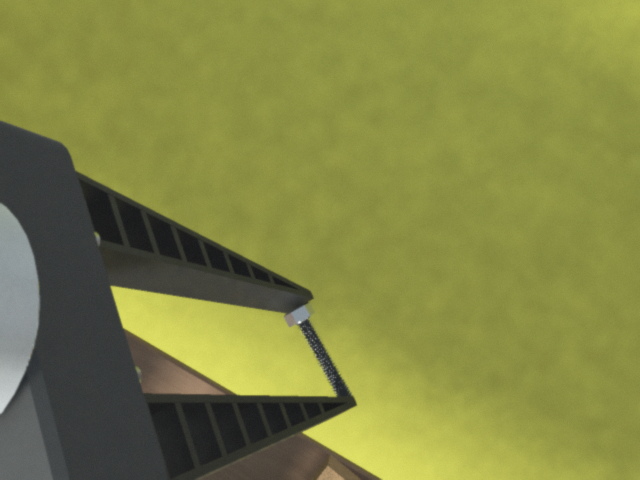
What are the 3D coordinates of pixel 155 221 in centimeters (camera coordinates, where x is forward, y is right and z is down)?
(22.6, -4.6, -0.5)

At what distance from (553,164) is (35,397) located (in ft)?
4.880

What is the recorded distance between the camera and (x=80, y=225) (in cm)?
17.9

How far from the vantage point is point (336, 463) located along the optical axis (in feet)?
1.998

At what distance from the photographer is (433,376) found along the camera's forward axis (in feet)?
4.863

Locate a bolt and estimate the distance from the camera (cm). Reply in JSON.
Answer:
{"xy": [318, 348], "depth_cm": 28.4}

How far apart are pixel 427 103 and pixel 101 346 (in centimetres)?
145.1

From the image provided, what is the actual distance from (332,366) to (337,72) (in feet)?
4.428

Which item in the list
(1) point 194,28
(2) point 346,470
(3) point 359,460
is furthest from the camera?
(1) point 194,28

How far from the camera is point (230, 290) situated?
0.828ft

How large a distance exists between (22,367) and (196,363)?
138.8 cm

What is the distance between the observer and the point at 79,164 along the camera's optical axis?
157.1 centimetres

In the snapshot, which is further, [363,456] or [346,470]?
[363,456]

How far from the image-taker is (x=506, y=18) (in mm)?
1585

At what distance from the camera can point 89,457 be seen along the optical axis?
0.146 meters

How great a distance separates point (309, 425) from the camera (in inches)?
9.40

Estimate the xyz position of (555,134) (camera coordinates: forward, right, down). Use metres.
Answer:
(1.545, 0.452, -0.203)

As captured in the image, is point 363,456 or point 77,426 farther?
point 363,456
